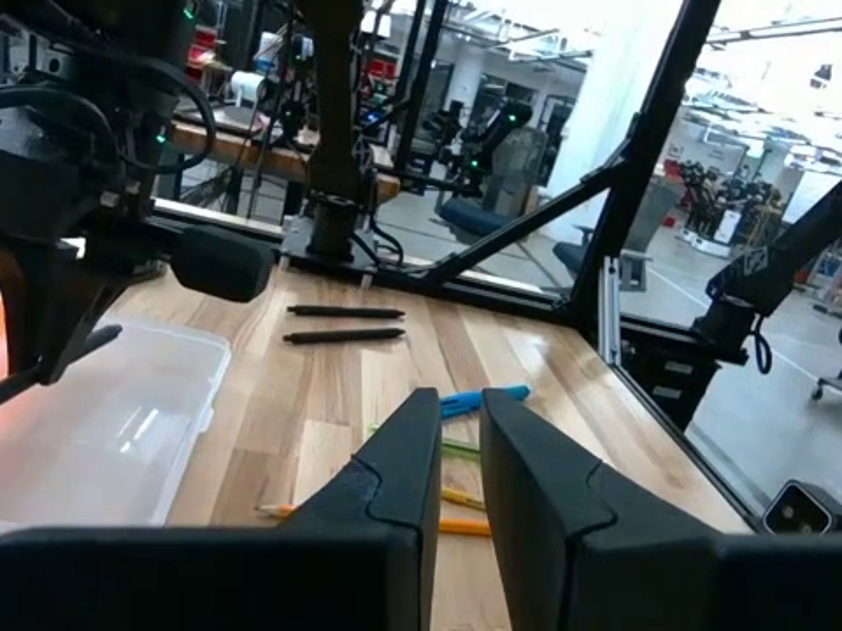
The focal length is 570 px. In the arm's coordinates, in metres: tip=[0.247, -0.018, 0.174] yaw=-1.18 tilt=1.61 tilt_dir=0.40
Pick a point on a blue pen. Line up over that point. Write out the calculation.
Blue pen: at (458, 404)
Where the gripper would land: below the image
Gap right in the image ≈ 0.068 m
Gap up in the image ≈ 0.356 m
Image right, in the arm's axes = (cos(yaw), sin(yaw)) = (cos(-1.18), sin(-1.18)) = (0.381, -0.925)
Image up, in the arm's axes = (-sin(yaw), cos(yaw)) = (0.925, 0.381)
Move = gap right * image right + gap up * image up = 0.068 * (0.381, -0.925) + 0.356 * (0.925, 0.381) = (0.355, 0.073) m
Goal = tip + move = (0.247, -0.018) + (0.355, 0.073) = (0.602, 0.055) m
Length of the move = sqrt(0.355^2 + 0.073^2) = 0.362 m
Lined up to begin with (within 0.02 m)? 0.362 >= 0.02, so no
